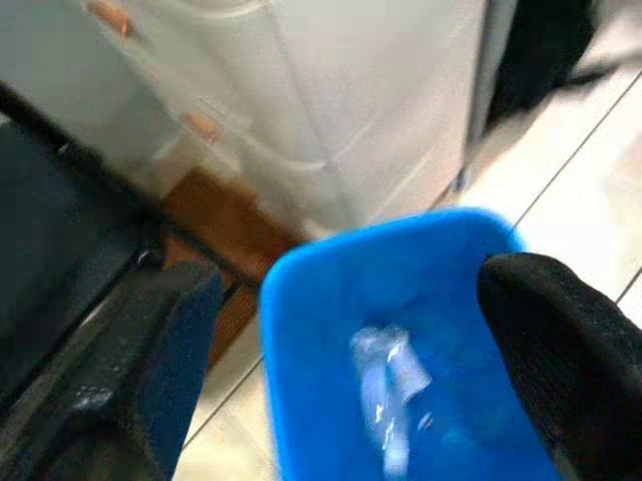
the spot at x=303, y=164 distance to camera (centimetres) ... 39
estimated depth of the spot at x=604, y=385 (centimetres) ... 6
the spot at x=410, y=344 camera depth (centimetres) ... 64
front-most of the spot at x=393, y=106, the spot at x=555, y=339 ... spot at x=555, y=339
